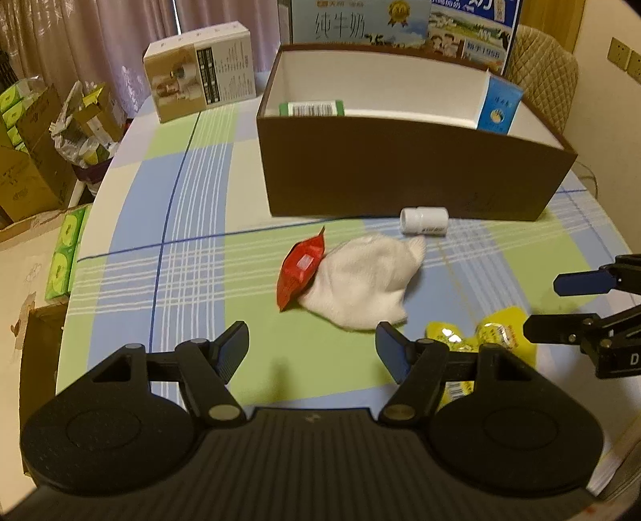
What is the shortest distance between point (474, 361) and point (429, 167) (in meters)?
0.212

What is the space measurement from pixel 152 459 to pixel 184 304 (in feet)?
0.755

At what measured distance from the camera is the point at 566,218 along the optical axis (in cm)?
31.6

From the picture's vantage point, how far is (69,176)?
2.709ft

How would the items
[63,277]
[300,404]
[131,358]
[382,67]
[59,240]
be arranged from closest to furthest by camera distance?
[131,358], [300,404], [382,67], [63,277], [59,240]

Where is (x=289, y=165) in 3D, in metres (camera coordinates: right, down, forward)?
(-0.020, -0.079, 0.256)

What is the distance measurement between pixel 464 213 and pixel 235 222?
0.253m

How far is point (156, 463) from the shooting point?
0.040m

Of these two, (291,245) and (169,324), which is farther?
(291,245)

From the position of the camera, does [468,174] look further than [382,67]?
No

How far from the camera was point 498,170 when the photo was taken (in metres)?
0.249

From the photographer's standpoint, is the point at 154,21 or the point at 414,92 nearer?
the point at 414,92

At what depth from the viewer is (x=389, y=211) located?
0.305m

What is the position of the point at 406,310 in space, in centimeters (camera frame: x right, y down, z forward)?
(8.1, 4.8, 24.9)

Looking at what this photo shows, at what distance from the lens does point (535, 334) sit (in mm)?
143

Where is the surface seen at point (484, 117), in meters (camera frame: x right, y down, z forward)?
(0.217, -0.173, 0.304)

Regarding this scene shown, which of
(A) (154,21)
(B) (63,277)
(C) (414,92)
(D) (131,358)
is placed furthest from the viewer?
(A) (154,21)

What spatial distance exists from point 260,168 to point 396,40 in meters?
0.382

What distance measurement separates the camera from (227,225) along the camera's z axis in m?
0.309

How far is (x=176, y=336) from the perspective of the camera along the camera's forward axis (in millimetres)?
234

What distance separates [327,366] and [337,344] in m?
0.020

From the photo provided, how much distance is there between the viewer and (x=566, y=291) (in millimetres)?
175

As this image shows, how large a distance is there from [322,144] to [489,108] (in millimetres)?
237
